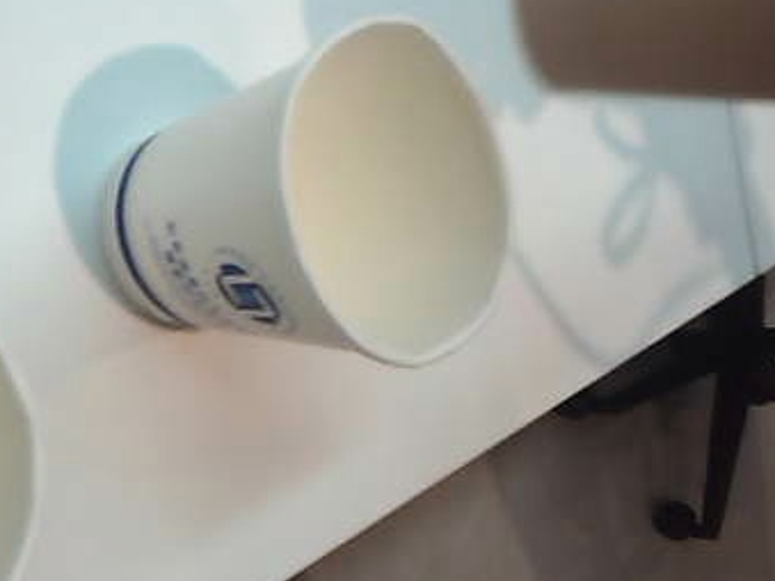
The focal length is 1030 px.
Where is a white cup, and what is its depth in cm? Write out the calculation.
Pixel: (325, 209)
Opposite edges: (158, 320), (494, 139)
Size in pixels = √((494 - 158)² + (320 - 139)²) = 382 px
Actual size ≈ 9.7 cm
Depth = focal length · actual size / size in pixels = 1030 · 9.7 / 382 = 26.2 cm
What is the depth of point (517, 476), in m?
1.72
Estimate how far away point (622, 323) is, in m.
0.44
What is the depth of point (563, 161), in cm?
41.1
